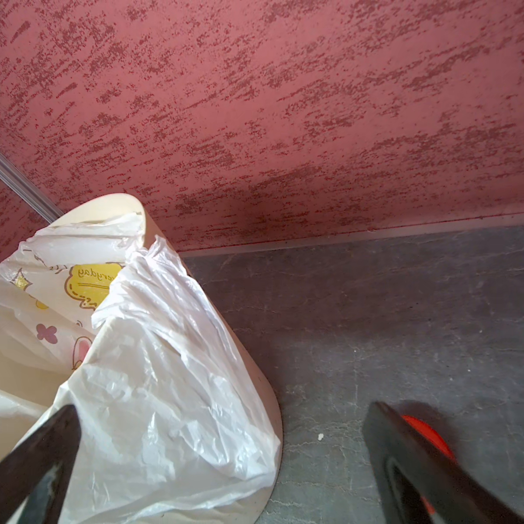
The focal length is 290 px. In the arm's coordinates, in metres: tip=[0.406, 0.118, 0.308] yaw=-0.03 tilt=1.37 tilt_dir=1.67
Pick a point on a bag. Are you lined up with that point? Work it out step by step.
Bag: pixel (178, 446)
Going straight down, the gripper lands: below the picture
Offset right in the picture ≈ -0.060 m
Offset up in the picture ≈ 0.020 m
Picture right, in the arm's axes = (cos(yaw), sin(yaw)) = (cos(-0.03), sin(-0.03)) = (1.000, -0.030)
Picture up, in the arm's axes = (-sin(yaw), cos(yaw)) = (0.030, 1.000)
Move = offset right × picture right + offset up × picture up = -0.060 × (1.000, -0.030) + 0.020 × (0.030, 1.000) = (-0.059, 0.022) m
Target = tip + move = (0.406, 0.118) + (-0.059, 0.022) = (0.347, 0.140) m
Length of the move = √((-0.059)² + 0.022²) = 0.063 m
Lined up (within 0.02 m)? 0.063 ≥ 0.02, so no
